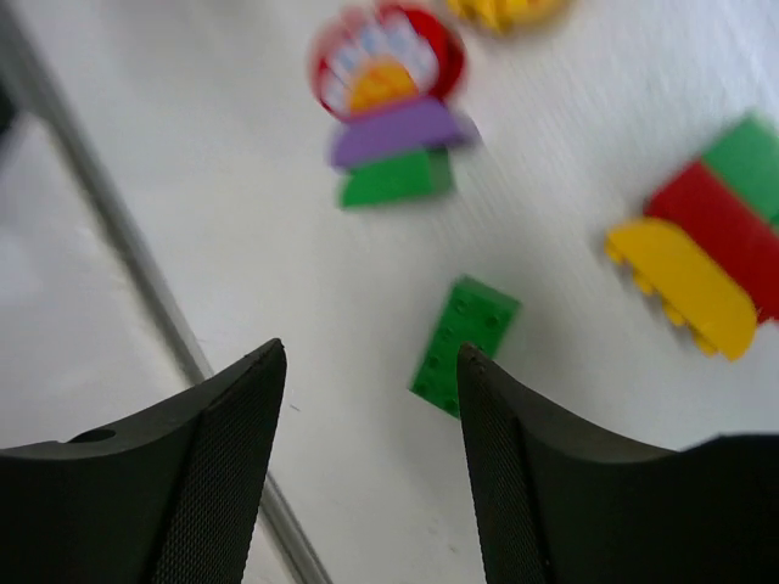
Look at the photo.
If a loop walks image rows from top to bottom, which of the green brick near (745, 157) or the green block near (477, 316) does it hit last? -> the green block
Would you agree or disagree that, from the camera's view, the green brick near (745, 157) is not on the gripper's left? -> agree
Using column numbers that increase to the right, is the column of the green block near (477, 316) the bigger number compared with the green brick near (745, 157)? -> no
